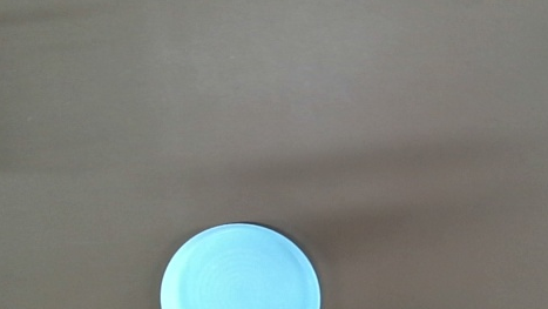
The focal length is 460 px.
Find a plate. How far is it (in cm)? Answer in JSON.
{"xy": [239, 288], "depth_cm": 53.8}
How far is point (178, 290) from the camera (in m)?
0.533
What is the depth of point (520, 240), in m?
0.533
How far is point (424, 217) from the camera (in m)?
0.528
